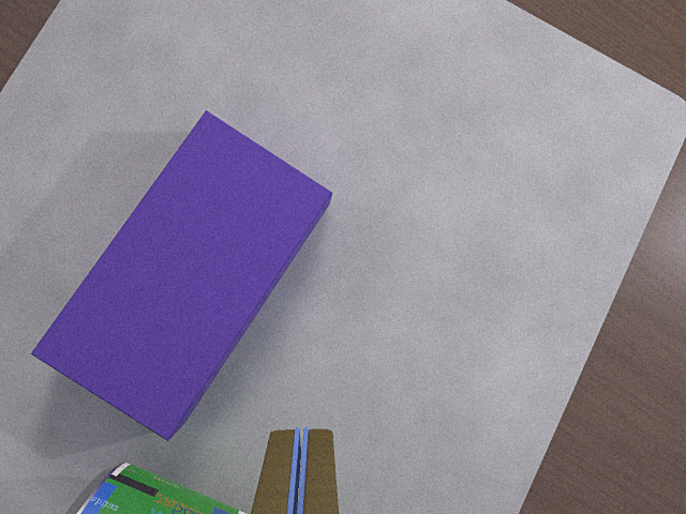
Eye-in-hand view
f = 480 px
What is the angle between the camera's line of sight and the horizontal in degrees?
83°
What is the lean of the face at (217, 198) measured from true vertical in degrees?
90°
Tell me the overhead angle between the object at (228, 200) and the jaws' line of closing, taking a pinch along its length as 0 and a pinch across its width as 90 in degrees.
56°
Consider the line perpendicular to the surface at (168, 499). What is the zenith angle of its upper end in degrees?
83°
